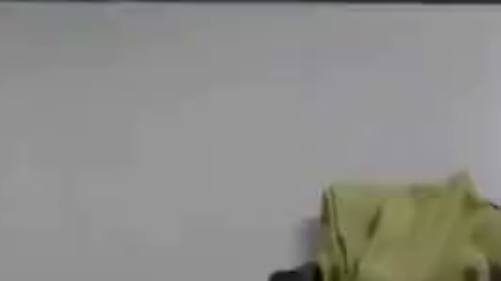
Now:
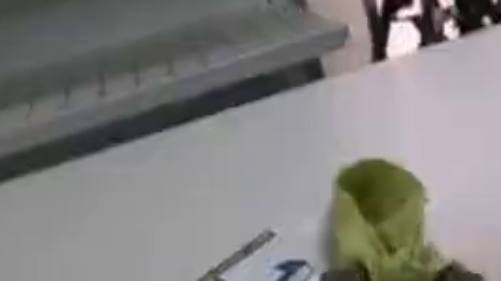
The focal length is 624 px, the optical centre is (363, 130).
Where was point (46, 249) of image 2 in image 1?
[331, 66]
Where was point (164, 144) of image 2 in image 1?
[426, 14]
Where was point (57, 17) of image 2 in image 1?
out of view
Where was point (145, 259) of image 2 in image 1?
[436, 101]
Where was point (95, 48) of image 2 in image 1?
out of view
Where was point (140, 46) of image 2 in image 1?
out of view
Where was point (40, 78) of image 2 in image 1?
out of view
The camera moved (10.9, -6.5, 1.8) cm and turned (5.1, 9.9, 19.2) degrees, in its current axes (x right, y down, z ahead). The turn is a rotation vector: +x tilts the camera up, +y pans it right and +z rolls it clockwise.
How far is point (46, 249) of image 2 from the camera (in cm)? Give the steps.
Match in image 1: (331, 66)
Lens distortion: small
With the camera's turn undone = (331, 66) rotated by (-5.1, -9.9, -19.2) degrees = (213, 153)
Disparity in x = 213 − 46 = 167 px
Pixels from centre = 213 − 363 = -150 px
Depth = (focal length × move right − pixels from centre × move ahead) / disparity = (624 × 10.9 − (-150) × 1.8) / 167 = (6801.6 − (-270)) / 167 = 7071.6 / 167 = 42.3 cm
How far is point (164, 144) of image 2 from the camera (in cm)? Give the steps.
Match in image 1: (426, 14)
Lens distortion: small
With the camera's turn undone = (426, 14) rotated by (-5.1, -9.9, -19.2) degrees = (288, 73)
Disparity in x = 288 − 164 = 124 px
Pixels from centre = 288 − 363 = -75 px
Depth = (focal length × move right − pixels from centre × move ahead) / disparity = (624 × 10.9 − (-75) × 1.8) / 124 = (6801.6 − (-135)) / 124 = 6936.6 / 124 = 55.9 cm
